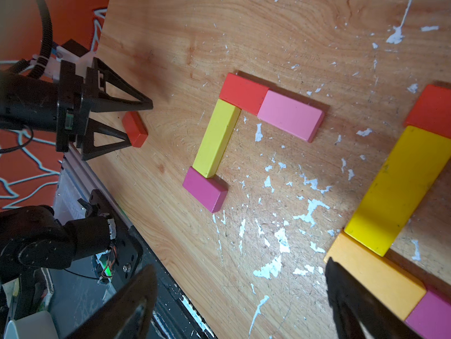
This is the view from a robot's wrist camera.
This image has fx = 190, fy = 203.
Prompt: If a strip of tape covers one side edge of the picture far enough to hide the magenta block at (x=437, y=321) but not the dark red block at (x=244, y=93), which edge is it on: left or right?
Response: Right.

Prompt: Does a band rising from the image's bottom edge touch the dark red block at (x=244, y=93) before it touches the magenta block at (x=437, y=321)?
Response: No.

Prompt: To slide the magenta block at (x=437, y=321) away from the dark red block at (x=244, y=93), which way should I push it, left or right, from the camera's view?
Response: Right.

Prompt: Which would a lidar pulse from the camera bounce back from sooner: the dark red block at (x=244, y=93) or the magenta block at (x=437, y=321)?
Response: The magenta block.

